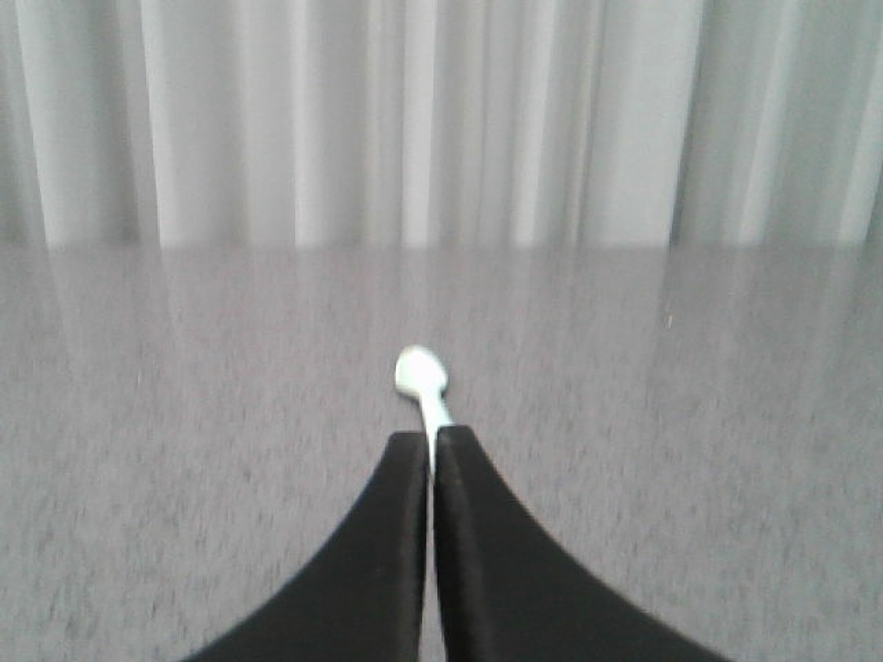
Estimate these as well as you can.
[request] How far away is the spoon from the hand's fingertips?
[reply] 312 mm
